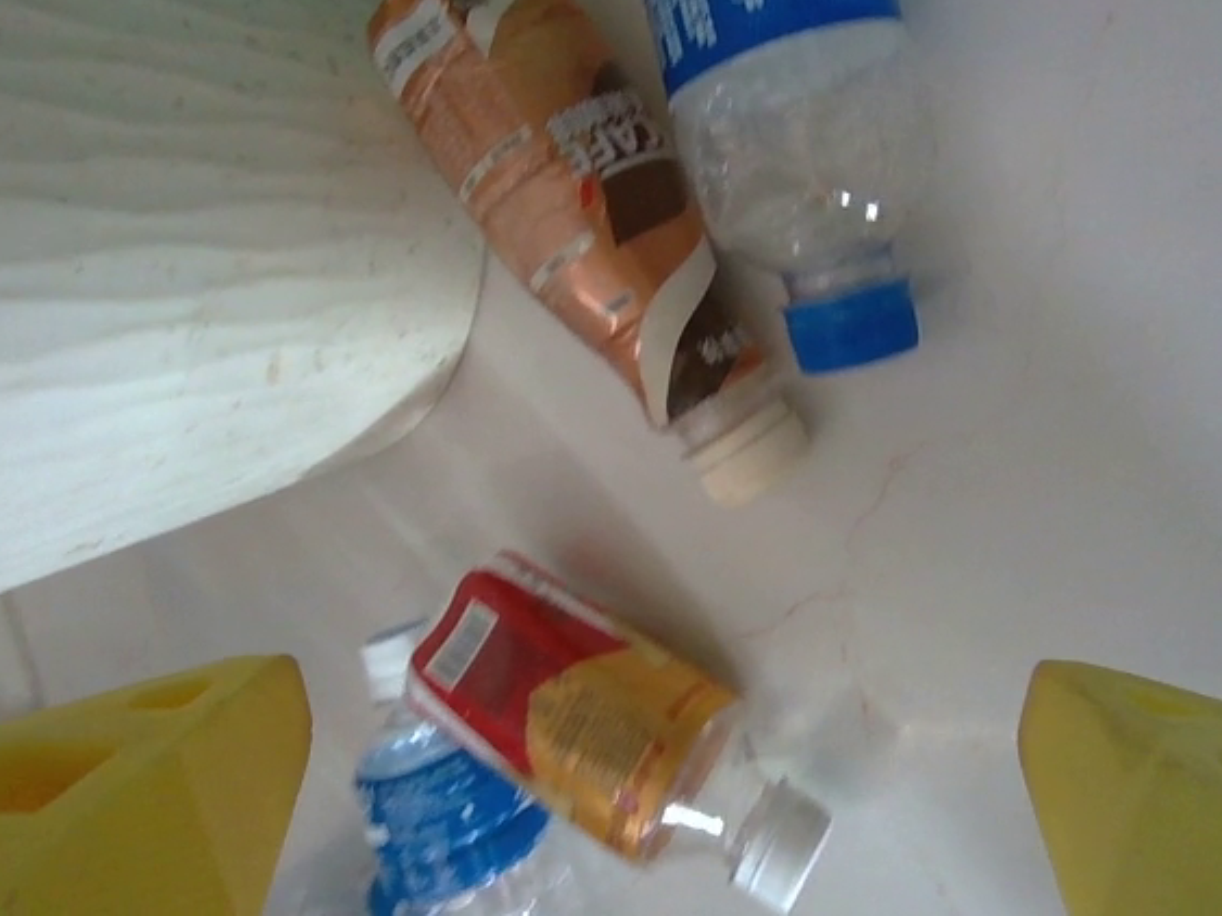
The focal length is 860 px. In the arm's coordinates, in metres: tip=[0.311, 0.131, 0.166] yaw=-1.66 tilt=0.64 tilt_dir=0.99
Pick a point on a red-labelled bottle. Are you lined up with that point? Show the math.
Red-labelled bottle: pixel (582, 708)
Spot straight below the gripper: (989, 438)
Error right in the image ≈ -0.094 m
Error up in the image ≈ -0.083 m
Image right, in the arm's axes = (cos(yaw), sin(yaw)) = (cos(-1.66), sin(-1.66)) = (-0.089, -0.996)
Image up, in the arm's axes = (-sin(yaw), cos(yaw)) = (0.996, -0.089)
Move = error right × image right + error up × image up = -0.094 × (-0.089, -0.996) + (-0.083) × (0.996, -0.089) = (-0.074, 0.101) m
Target = tip + move = (0.311, 0.131) + (-0.074, 0.101) = (0.237, 0.232) m
Length of the move = √((-0.074)² + 0.101²) = 0.125 m
Lined up (within 0.02 m)? 0.125 ≥ 0.02, so no
